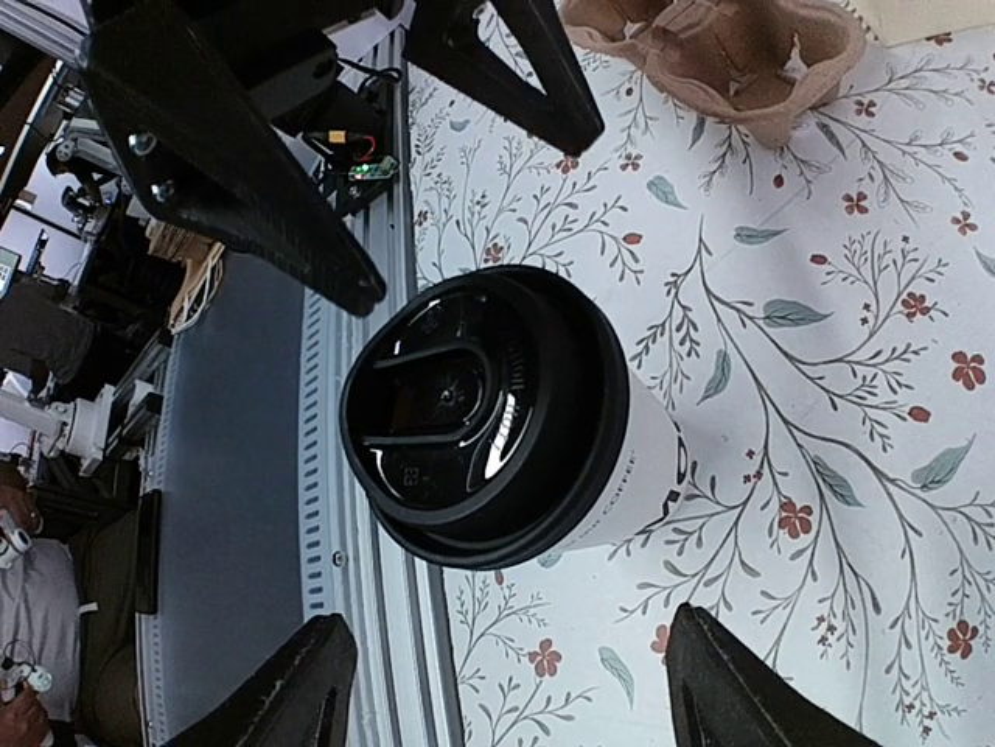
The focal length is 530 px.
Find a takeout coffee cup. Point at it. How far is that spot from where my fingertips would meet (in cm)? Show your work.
Where the fingertips would meet: pixel (506, 641), depth: about 9.3 cm
Takeout coffee cup: pixel (506, 439), depth: about 12.2 cm
Forward = object depth - fingertip depth = 12.2 - 9.3 = 2.9 cm
Right of the fingertips: about 0.0 cm
Down from the fingertips: about -3.6 cm
Total distance = sqrt(forward^2 + right^2 + down^2) = sqrt(2.9^2 + 0.0^2 + (-3.6)^2) = 4.6 cm
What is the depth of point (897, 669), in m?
0.138
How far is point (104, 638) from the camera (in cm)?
65.6
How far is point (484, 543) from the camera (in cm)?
12.9
